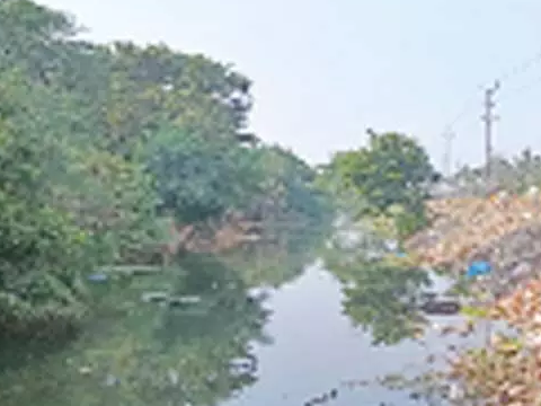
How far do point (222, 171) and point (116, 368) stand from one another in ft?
64.9

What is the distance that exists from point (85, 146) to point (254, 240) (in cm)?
1814

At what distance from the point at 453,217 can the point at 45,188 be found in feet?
78.3

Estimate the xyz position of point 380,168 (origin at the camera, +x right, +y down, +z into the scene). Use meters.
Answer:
(4.08, -1.29, 33.34)

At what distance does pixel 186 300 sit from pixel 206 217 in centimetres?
1384

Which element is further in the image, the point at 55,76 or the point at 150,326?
the point at 55,76

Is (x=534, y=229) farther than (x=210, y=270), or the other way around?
(x=210, y=270)

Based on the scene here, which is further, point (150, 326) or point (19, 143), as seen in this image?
point (150, 326)

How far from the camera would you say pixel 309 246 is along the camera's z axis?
124 feet

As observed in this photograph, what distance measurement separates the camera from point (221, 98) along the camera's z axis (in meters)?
42.7

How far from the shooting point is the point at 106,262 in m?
15.6

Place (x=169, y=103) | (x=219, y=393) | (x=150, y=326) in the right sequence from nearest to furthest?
(x=219, y=393) < (x=150, y=326) < (x=169, y=103)

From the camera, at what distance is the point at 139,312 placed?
16.1m

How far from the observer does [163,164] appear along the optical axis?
2847cm

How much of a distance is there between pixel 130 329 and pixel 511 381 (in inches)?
287

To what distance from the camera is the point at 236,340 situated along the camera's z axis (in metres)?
13.5

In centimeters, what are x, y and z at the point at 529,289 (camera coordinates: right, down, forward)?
(411, 136, 1387)

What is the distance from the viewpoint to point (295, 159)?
2248 inches

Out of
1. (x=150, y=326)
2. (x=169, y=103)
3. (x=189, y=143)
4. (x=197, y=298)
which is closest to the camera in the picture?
(x=150, y=326)

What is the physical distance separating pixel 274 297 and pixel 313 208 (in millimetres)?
39588

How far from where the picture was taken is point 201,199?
29599mm

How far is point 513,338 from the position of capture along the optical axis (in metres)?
10.8

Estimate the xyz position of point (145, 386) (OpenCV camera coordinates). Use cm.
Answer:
(-136, 204, 1023)
